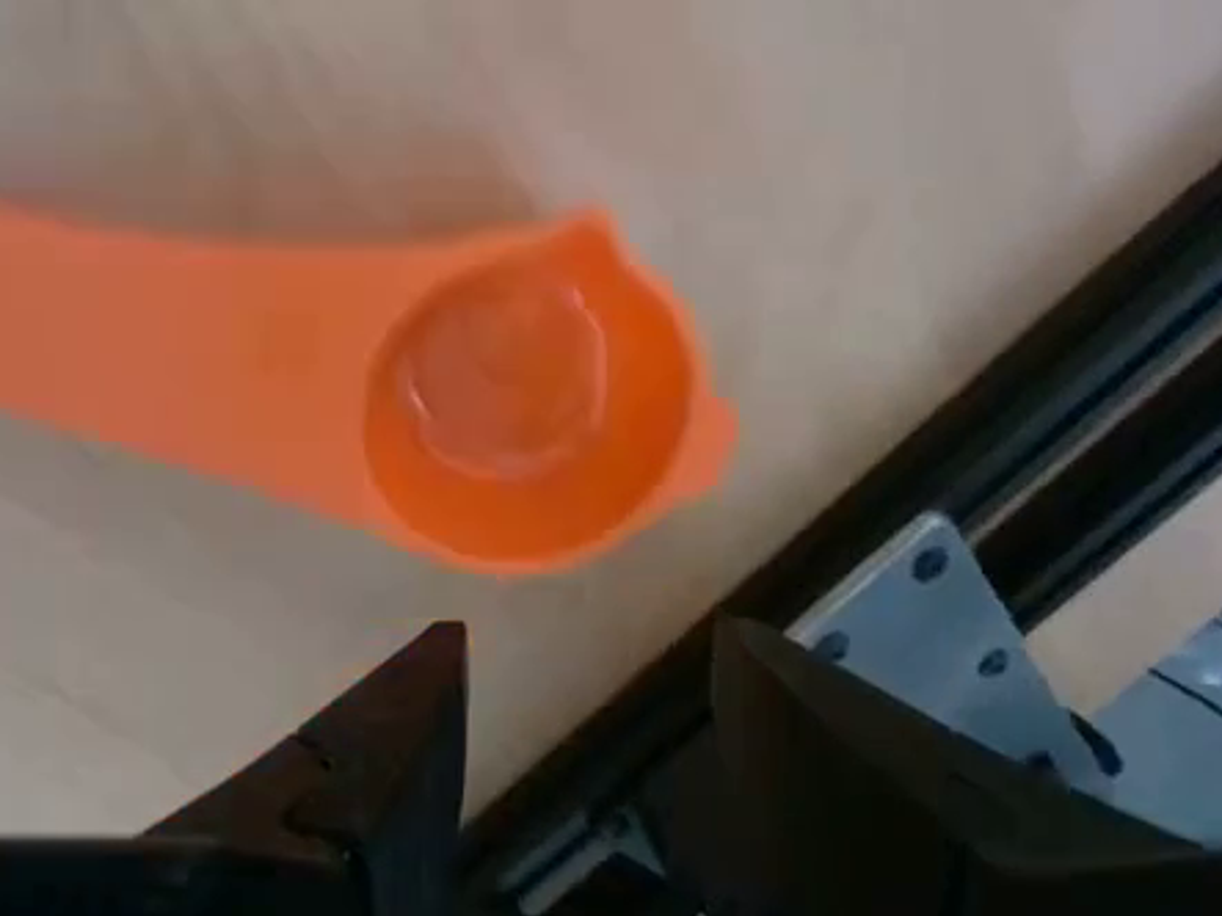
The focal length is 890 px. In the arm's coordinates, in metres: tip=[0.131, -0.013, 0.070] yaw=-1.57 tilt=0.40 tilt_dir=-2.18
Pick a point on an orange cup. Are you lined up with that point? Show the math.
Orange cup: at (439, 387)
Where the gripper would land: (435, 403)
Gap right in the picture: about 0.002 m
Gap up in the picture: about 0.003 m
Picture right, in the arm's axes = (cos(yaw), sin(yaw)) = (cos(-1.57), sin(-1.57)) = (0.001, -1.000)
Picture up, in the arm's axes = (-sin(yaw), cos(yaw)) = (1.000, 0.001)
Move = gap right * picture right + gap up * picture up = 0.002 * (0.001, -1.000) + 0.003 * (1.000, 0.001) = (0.003, -0.002) m
New position = tip + move = (0.131, -0.013) + (0.003, -0.002) = (0.134, -0.015) m
Distance to move = sqrt(0.003^2 + (-0.002)^2) = 0.004 m
Lined up (within 0.02 m)? 0.004 < 0.02, so yes
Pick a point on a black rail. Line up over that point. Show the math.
Black rail: at (1104, 475)
Where the gripper would land: (435, 403)
Gap right in the picture: about 0.180 m
Gap up in the picture: about -0.047 m
Picture right, in the arm's axes = (cos(yaw), sin(yaw)) = (cos(-1.57), sin(-1.57)) = (0.001, -1.000)
Picture up, in the arm's axes = (-sin(yaw), cos(yaw)) = (1.000, 0.001)
Move = gap right * picture right + gap up * picture up = 0.180 * (0.001, -1.000) + (-0.047) * (1.000, 0.001) = (-0.047, -0.180) m
New position = tip + move = (0.131, -0.013) + (-0.047, -0.180) = (0.084, -0.193) m
Distance to move = sqrt((-0.047)^2 + (-0.180)^2) = 0.186 m
Lined up already (within 0.02 m)? 0.186 >= 0.02, so no
